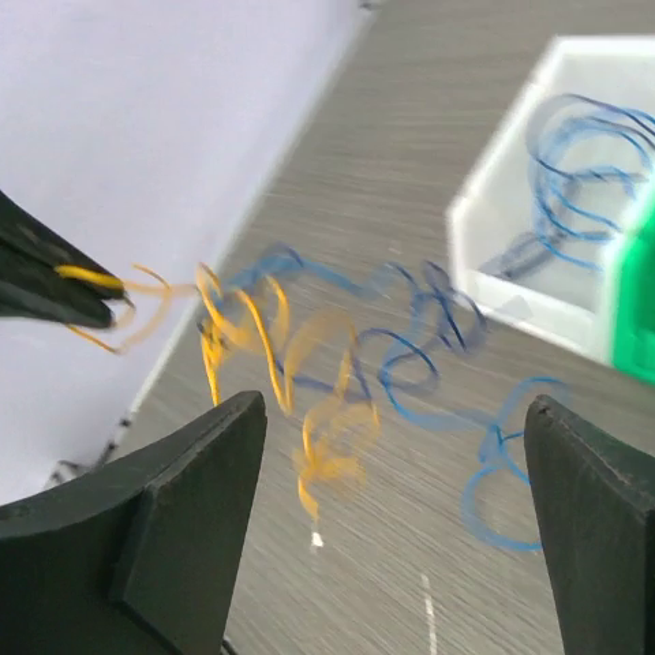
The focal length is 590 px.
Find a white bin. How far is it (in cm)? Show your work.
Pixel: (652, 74)
Endpoints: (513, 324), (637, 36)
Size in the image = sqrt((637 - 513)^2 + (324 - 36)^2) = 314 px
Real size: about 18.7 cm
Distance = focal length * real size / size in the image = 590 * 18.7 / 314 = 35.1 cm
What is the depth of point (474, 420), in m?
0.40
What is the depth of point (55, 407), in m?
0.68
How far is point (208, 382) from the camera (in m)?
0.59
